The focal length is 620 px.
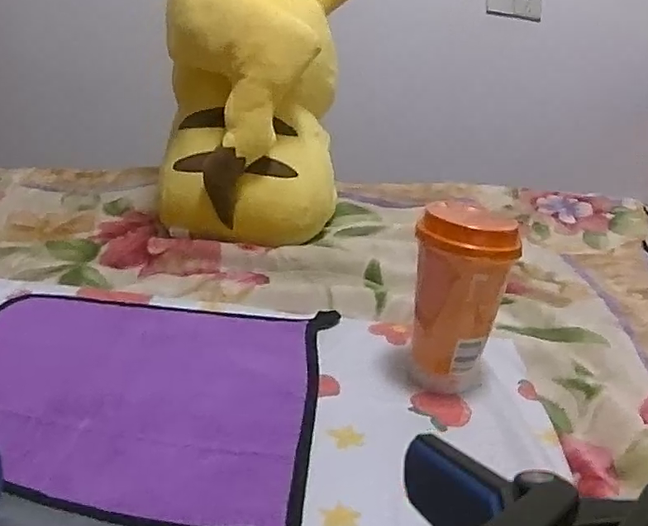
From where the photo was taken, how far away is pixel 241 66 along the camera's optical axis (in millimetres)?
686

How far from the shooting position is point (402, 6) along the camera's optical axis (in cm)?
161.9

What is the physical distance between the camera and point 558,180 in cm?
178.7

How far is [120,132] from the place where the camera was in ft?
5.72

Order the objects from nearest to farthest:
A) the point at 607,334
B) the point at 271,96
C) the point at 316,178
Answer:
1. the point at 607,334
2. the point at 271,96
3. the point at 316,178

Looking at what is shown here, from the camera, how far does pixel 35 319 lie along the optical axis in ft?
1.61

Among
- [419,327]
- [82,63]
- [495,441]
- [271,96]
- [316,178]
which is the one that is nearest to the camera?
[495,441]

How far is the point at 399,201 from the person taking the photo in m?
0.98

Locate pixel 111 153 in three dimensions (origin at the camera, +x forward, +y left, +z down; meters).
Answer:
(1.769, 0.637, -0.343)

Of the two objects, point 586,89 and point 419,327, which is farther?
point 586,89

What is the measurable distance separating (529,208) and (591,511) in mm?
982

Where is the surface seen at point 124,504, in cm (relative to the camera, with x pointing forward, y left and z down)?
(30.5, 10.6, 13.4)

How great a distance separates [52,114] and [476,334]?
1663 millimetres

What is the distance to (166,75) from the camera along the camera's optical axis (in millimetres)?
1680

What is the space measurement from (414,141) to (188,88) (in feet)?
3.59

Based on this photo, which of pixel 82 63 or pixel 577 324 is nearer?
pixel 577 324

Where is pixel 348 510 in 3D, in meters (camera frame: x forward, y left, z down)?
(0.331, -0.018, 0.140)

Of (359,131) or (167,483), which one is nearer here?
(167,483)

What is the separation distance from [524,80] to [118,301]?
4.926 ft

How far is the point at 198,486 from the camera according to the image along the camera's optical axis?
1.077 ft

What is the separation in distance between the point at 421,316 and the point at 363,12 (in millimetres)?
1378

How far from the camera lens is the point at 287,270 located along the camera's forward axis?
713 millimetres

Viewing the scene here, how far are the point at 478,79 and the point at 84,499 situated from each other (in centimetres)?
164.4
